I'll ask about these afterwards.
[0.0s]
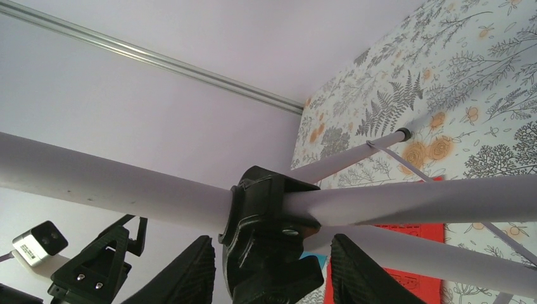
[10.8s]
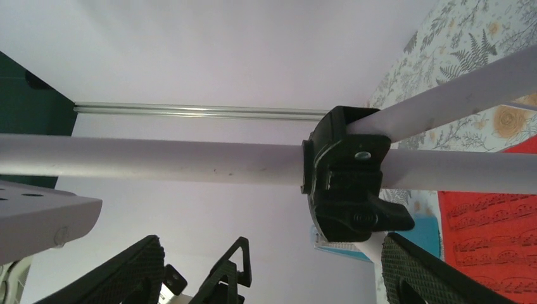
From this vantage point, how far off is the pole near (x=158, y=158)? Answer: 12.3 cm.
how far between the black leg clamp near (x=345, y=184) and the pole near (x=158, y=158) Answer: 8.3 cm.
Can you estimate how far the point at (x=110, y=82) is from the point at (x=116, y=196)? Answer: 33.2 cm.
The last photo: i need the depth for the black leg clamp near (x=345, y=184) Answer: 11.0 cm.
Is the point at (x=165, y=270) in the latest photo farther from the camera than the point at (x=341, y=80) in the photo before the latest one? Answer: No.
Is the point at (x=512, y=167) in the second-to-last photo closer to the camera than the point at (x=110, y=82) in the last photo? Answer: Yes.
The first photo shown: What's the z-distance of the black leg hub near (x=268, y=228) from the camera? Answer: 9.8 cm.
